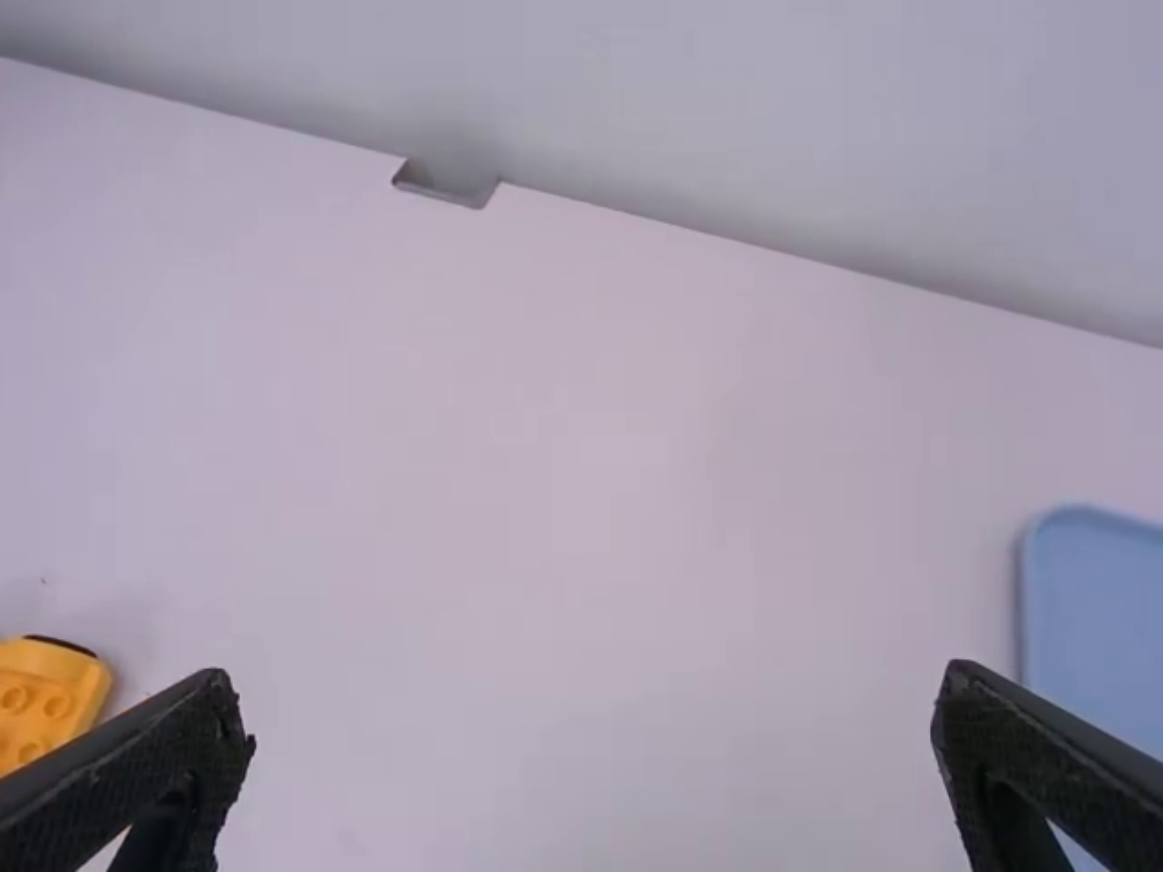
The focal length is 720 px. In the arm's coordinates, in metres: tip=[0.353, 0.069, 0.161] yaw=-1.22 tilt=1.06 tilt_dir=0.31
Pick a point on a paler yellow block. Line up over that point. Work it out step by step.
Paler yellow block: at (55, 682)
Going straight down, the gripper lands at: (557, 852)
Gap right in the image ≈ -0.184 m
Gap up in the image ≈ 0.051 m
Image right, in the arm's axes = (cos(yaw), sin(yaw)) = (cos(-1.22), sin(-1.22)) = (0.344, -0.939)
Image up, in the arm's axes = (-sin(yaw), cos(yaw)) = (0.939, 0.344)
Move = gap right · image right + gap up · image up = -0.184 · (0.344, -0.939) + 0.051 · (0.939, 0.344) = (-0.015, 0.190) m
New position = tip + move = (0.353, 0.069) + (-0.015, 0.190) = (0.338, 0.259) m
Length of the move = √((-0.015)² + 0.190²) = 0.191 m
Lined up already (within 0.02 m)? 0.191 ≥ 0.02, so no
